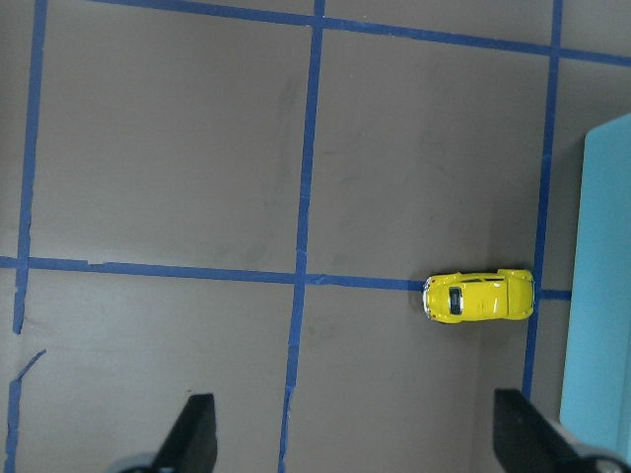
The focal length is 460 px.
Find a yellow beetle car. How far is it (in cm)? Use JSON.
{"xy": [456, 298], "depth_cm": 41.8}
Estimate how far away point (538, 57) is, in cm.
45.0
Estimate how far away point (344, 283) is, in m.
0.439
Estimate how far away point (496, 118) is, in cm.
44.8
